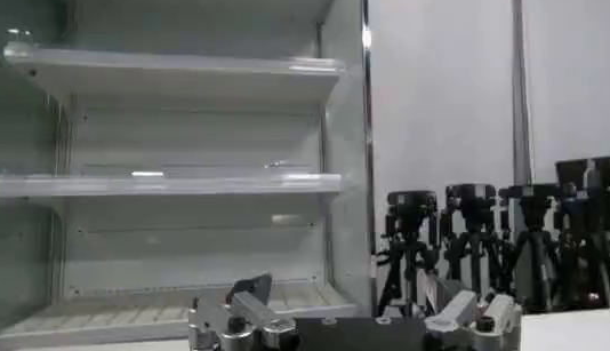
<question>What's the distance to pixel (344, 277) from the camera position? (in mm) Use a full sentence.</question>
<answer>The camera sees pixel (344, 277) at a depth of 1182 mm.</answer>
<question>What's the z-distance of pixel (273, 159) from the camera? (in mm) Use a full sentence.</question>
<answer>Relative to the camera, pixel (273, 159) sits at a depth of 1475 mm.</answer>
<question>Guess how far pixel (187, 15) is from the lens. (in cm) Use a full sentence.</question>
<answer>In this image, the depth of pixel (187, 15) is roughly 149.5 cm.</answer>
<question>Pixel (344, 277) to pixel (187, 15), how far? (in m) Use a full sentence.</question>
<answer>The direct distance between pixel (344, 277) and pixel (187, 15) works out to 1.141 m.</answer>
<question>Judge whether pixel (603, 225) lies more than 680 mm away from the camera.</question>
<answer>Yes.</answer>
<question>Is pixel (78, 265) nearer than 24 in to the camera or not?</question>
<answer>No.</answer>
